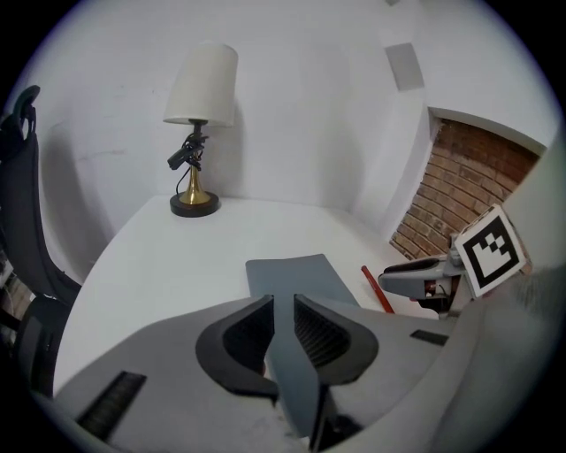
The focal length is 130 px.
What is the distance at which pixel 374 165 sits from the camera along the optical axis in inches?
22.90

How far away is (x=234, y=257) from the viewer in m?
0.220

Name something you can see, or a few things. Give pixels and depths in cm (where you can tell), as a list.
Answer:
- grey notebook [295, 276]: 20.2 cm
- brass-stemmed lamp [198, 96]

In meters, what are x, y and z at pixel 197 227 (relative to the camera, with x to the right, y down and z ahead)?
(-0.190, 0.004, 0.260)

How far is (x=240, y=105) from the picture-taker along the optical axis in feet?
0.976

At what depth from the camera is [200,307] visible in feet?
0.438

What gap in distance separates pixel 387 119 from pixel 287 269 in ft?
2.741

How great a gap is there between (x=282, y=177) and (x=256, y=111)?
0.231 m

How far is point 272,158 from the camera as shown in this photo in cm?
41.8

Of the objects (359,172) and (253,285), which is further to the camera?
(359,172)

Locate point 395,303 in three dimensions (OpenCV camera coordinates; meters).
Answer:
(0.224, 0.156, 0.201)

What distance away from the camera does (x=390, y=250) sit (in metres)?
0.401

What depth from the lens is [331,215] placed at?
0.533 metres

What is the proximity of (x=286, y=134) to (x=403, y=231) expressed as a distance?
799 mm

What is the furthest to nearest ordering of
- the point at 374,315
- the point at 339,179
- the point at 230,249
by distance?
the point at 339,179
the point at 230,249
the point at 374,315

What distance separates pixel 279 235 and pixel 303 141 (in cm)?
34.7

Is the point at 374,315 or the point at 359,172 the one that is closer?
the point at 374,315

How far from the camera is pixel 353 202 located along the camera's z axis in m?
0.663
